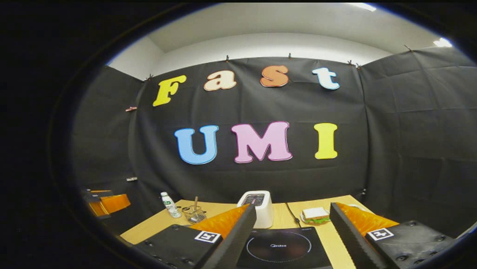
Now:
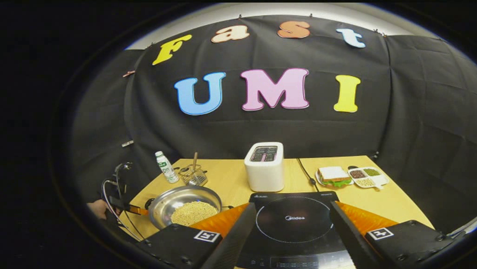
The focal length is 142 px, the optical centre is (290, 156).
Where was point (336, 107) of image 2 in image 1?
[317, 155]
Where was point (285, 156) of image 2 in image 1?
[273, 201]
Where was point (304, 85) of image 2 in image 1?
[287, 138]
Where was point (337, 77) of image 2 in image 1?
[316, 126]
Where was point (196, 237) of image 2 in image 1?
on the gripper
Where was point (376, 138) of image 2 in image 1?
[361, 178]
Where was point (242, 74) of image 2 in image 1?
[233, 128]
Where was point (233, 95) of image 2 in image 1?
[226, 148]
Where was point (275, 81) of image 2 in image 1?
[261, 136]
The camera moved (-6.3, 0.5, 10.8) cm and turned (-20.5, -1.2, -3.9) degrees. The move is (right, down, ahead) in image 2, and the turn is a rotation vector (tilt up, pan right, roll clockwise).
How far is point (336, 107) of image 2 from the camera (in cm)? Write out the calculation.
Same point in image 1: (317, 155)
Lens distortion: too large to triangulate
Depth ~ 73.6 cm
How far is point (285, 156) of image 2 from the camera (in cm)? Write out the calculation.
Same point in image 1: (273, 201)
Lens distortion: too large to triangulate
Depth ~ 89.1 cm
